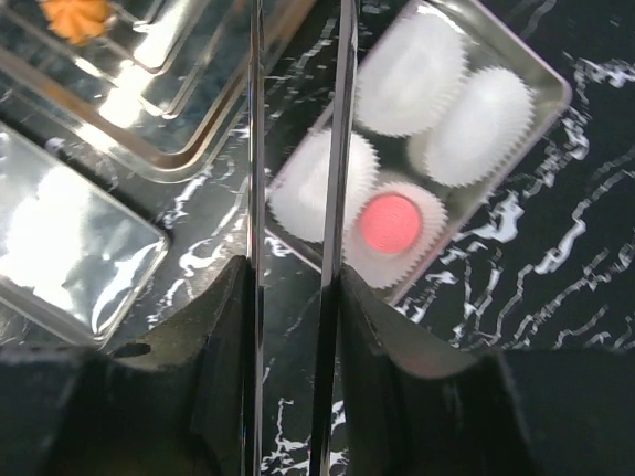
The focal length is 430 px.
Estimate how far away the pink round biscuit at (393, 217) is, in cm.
32.2
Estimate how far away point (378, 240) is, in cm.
32.7
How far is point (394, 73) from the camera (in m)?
0.284
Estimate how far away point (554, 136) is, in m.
0.322
